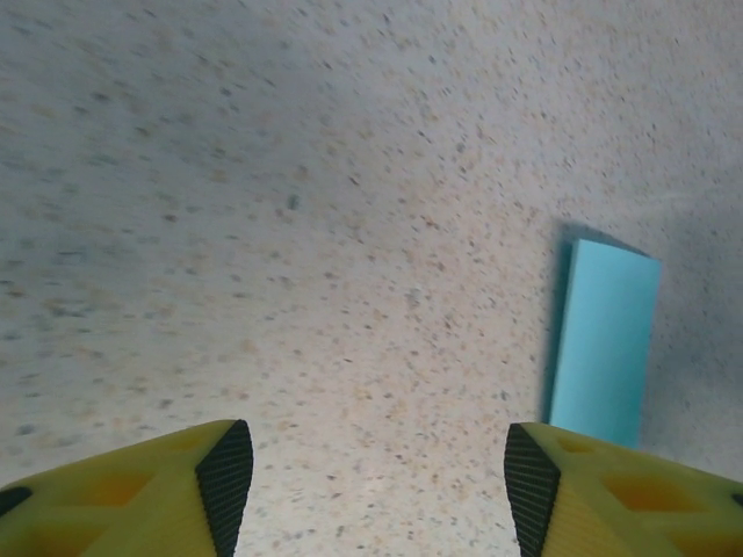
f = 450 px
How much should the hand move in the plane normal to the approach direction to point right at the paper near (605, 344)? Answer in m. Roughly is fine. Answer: The gripper should go 0.13 metres right and 0.08 metres down.
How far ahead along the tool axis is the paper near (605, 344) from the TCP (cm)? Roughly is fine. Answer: Still 15 centimetres.
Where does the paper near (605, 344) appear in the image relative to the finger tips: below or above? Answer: The paper near (605, 344) appears above the finger tips in the image.
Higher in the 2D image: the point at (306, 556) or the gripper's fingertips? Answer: The gripper's fingertips are higher in the 2D image.
